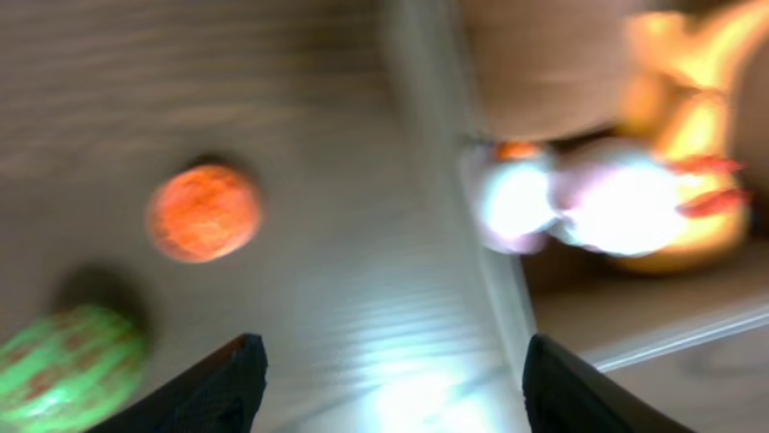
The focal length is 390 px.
If the yellow toy were moved halfway toward the green ball @ [73, 360], would it then be right of the green ball @ [73, 360] in the camera's view? yes
Would someone who claims the yellow toy lies right of the image centre be mistaken? no
If you covered the half of the photo that does show the green ball @ [73, 360], which half would stay visible, right or left? right
If grasping right here misses the small orange ball @ [207, 215], should the retry be further to the left or right in the camera view? left
